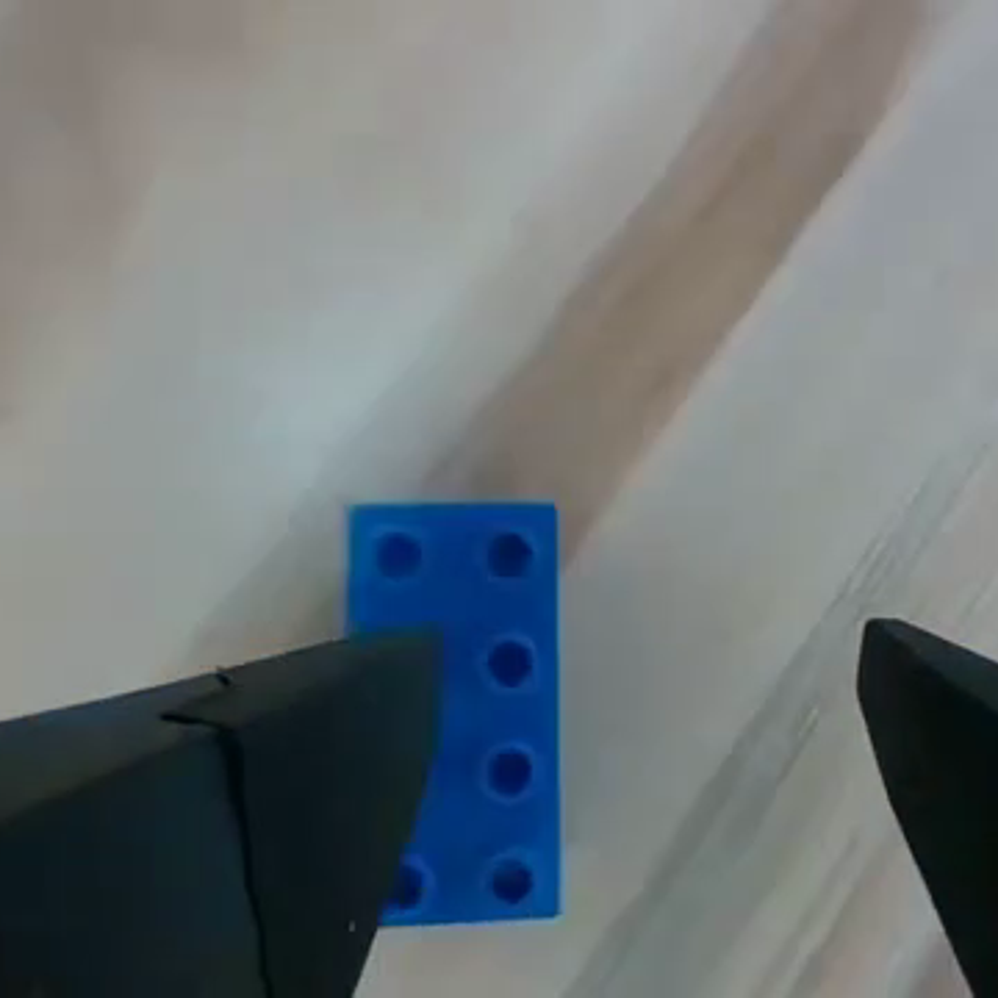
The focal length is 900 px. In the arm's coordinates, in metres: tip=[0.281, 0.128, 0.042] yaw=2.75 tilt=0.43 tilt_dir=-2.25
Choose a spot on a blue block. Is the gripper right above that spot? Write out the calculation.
Blue block: at (453, 558)
Spot straight below the gripper: (578, 629)
Error right in the image ≈ -0.024 m
Error up in the image ≈ 0.013 m
Image right, in the arm's axes = (cos(yaw), sin(yaw)) = (cos(2.75), sin(2.75)) = (-0.924, 0.382)
Image up, in the arm's axes = (-sin(yaw), cos(yaw)) = (-0.382, -0.924)
Move = error right × image right + error up × image up = -0.024 × (-0.924, 0.382) + 0.013 × (-0.382, -0.924) = (0.017, -0.021) m
Goal = tip + move = (0.281, 0.128) + (0.017, -0.021) = (0.298, 0.107) m
Distance to move = √(0.017² + (-0.021)²) = 0.027 m
Lined up (within 0.02 m)? 0.027 ≥ 0.02, so no
